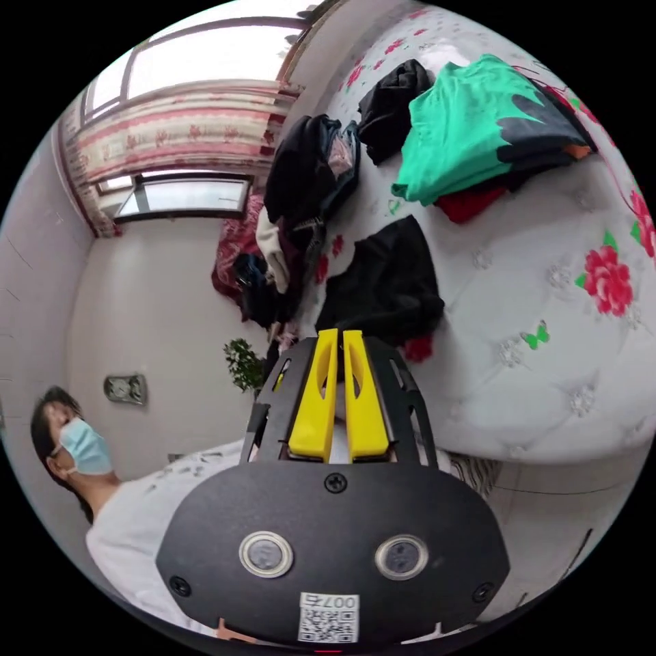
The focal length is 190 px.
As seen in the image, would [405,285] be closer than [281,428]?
No

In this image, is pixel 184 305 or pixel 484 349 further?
pixel 184 305

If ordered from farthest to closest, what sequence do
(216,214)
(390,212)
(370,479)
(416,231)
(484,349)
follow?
(216,214) > (390,212) > (416,231) > (484,349) > (370,479)

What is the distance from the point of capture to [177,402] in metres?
1.324

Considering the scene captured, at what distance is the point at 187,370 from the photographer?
1413 mm

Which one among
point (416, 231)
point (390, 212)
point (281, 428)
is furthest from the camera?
point (390, 212)

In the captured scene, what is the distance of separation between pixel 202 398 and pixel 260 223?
1470 mm

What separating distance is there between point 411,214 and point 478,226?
0.148 m

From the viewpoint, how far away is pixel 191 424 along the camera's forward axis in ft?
4.389

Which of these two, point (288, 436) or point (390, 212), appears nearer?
point (288, 436)

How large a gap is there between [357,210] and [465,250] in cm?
38.5

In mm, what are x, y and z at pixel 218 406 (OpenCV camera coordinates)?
(-933, 611, 1460)

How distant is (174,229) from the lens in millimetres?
1471

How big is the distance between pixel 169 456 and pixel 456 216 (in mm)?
2270

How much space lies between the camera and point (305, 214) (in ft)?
1.712

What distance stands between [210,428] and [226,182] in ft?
7.667

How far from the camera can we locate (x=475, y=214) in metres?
0.195

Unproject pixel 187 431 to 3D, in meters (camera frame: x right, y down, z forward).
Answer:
(-1.212, 0.838, 1.309)

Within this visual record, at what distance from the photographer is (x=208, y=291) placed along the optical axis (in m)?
1.588

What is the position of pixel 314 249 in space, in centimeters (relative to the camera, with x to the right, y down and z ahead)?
(-4.4, -35.2, 74.2)

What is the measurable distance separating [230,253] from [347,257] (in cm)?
126.0

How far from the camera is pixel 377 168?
1.298ft

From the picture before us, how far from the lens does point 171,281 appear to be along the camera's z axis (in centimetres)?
143.6
